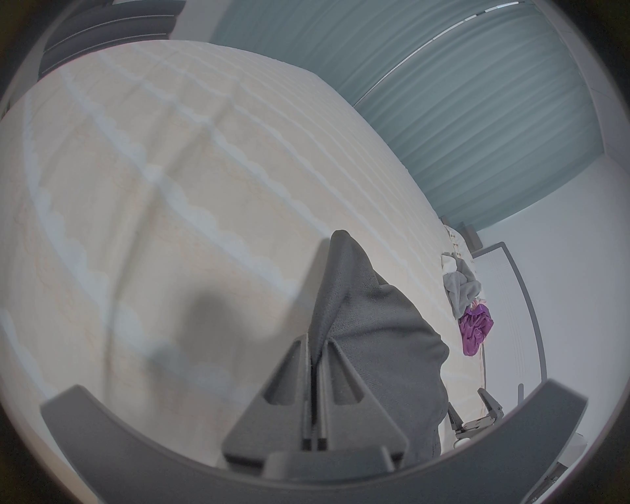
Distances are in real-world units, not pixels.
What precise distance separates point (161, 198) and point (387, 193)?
420 millimetres

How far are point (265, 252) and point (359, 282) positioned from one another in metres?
0.084

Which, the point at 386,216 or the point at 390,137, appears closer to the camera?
the point at 386,216

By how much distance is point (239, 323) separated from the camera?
3.65 inches

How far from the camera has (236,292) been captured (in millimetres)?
99

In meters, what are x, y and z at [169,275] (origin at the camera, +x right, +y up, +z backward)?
(-0.080, -0.013, -0.077)

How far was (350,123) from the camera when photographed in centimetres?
51.1

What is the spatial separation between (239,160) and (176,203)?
7.4 centimetres

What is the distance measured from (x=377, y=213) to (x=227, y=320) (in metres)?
0.281

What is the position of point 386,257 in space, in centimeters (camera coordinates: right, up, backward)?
(10.9, -0.6, -24.5)

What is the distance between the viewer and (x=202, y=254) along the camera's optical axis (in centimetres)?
9.4

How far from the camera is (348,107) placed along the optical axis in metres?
0.742

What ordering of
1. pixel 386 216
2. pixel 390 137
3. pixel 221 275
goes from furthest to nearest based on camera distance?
pixel 390 137 > pixel 386 216 > pixel 221 275

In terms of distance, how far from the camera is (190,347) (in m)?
0.070

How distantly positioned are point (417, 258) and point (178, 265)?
0.410 meters

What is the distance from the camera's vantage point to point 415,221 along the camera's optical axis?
1.575ft

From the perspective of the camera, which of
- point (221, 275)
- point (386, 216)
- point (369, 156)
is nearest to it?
point (221, 275)

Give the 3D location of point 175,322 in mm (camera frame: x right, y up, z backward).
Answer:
(-73, -37, -70)

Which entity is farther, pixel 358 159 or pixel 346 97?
pixel 346 97

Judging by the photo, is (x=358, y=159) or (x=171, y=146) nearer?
(x=171, y=146)

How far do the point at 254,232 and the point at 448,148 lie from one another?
1675 millimetres

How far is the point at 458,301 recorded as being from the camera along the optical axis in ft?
1.380

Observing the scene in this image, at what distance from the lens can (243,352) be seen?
87 mm
